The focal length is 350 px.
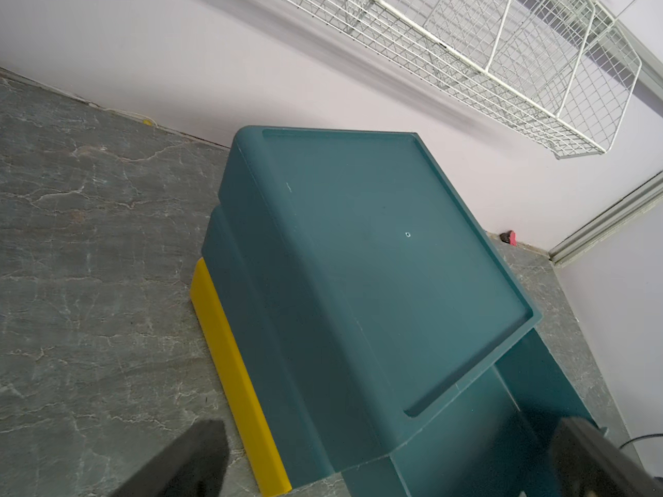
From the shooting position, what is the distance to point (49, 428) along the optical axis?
307mm

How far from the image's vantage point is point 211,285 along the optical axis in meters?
0.33

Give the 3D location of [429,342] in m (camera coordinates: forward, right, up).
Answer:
(0.209, 0.062, -0.054)

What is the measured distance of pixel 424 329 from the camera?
0.21 metres

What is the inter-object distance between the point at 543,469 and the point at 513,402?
53 mm

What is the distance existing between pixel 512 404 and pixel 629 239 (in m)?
0.67

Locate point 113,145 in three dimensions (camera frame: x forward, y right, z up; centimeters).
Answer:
(46.4, -25.8, 11.7)

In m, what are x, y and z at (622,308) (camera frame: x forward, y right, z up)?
(0.679, 0.640, -0.124)

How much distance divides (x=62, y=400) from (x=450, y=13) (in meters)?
0.53

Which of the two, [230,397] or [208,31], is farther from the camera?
[208,31]

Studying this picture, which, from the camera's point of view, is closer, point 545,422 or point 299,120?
point 545,422

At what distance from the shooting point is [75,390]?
0.33m

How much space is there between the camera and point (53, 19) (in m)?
0.42

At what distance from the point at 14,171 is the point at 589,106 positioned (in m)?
0.75

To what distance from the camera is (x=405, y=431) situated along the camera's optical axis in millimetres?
174

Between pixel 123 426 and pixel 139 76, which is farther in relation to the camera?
pixel 139 76

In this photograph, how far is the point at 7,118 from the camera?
1.404ft

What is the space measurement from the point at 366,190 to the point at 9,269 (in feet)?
1.07

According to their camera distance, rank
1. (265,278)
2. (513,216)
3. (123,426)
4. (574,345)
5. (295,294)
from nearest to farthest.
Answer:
(295,294), (265,278), (123,426), (574,345), (513,216)

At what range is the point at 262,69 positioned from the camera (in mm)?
473

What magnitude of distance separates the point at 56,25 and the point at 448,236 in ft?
1.56

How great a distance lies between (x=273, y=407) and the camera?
27.3cm

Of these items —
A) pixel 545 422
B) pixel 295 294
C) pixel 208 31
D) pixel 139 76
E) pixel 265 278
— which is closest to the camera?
pixel 295 294
